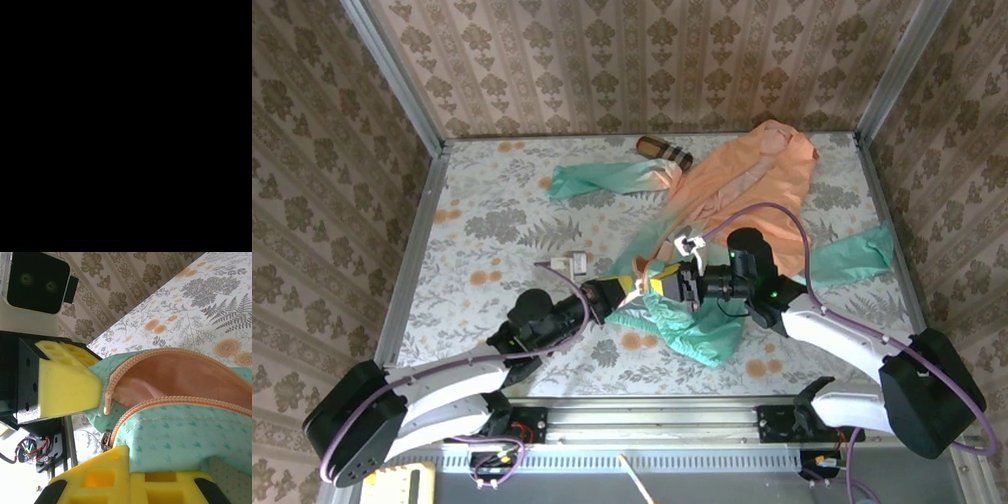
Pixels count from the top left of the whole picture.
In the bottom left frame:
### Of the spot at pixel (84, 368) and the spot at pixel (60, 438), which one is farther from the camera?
the spot at pixel (60, 438)

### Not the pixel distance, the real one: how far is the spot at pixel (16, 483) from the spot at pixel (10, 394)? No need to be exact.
~0.36 metres

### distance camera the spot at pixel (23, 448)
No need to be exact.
~0.47 metres

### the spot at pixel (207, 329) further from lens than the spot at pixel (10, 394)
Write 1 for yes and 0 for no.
1

